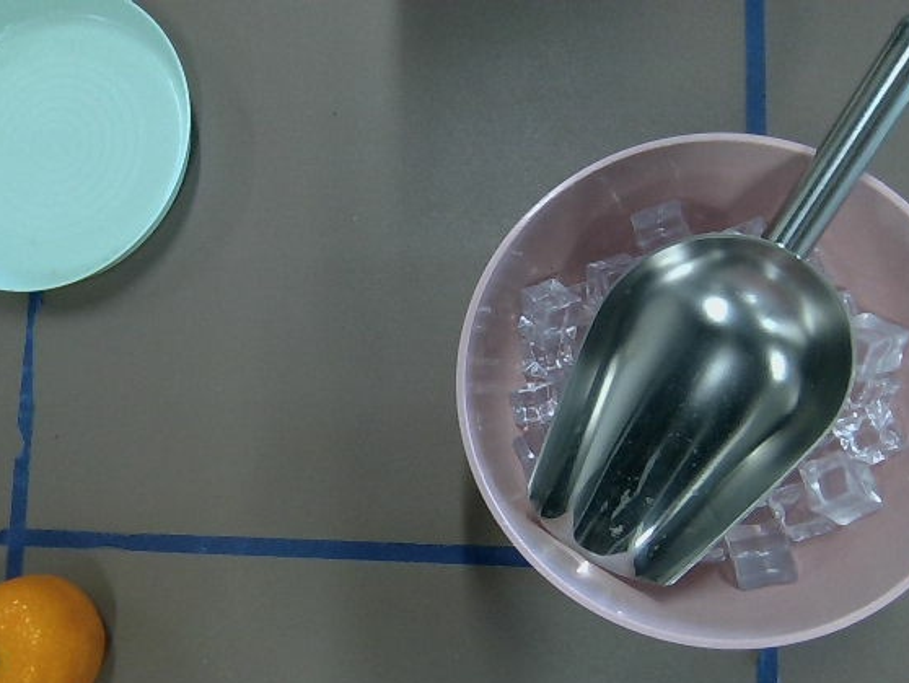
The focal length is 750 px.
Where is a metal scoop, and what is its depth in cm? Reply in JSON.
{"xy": [712, 374], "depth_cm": 30.0}
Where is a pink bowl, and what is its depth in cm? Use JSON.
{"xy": [730, 178], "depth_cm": 32.9}
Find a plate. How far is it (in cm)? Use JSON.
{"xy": [43, 131], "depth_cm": 45.2}
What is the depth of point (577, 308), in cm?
35.7
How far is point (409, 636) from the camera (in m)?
0.392
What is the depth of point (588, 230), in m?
0.348
